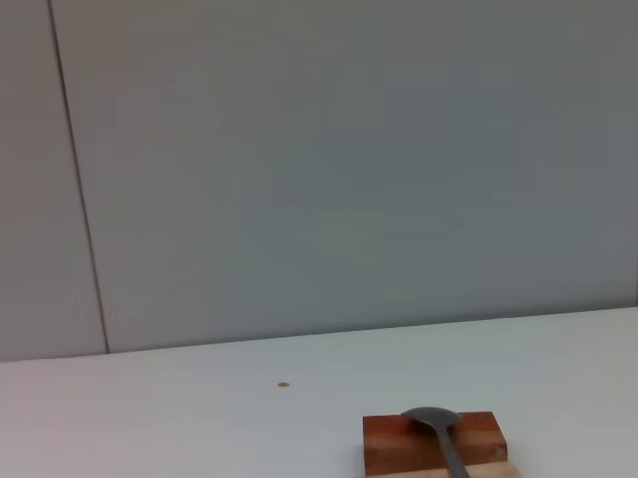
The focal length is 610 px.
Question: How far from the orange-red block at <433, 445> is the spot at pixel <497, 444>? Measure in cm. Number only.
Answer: 2.6

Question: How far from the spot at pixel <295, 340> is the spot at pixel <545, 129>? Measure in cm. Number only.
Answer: 23.2

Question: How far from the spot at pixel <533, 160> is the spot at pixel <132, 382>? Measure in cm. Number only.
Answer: 31.4

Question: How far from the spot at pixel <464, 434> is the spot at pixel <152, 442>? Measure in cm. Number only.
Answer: 16.1

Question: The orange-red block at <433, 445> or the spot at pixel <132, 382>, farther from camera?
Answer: spot at pixel <132, 382>

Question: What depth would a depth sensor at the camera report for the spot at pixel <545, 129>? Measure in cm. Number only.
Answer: 42.7

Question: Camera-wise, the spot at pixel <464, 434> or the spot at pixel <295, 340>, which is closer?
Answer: spot at pixel <464, 434>

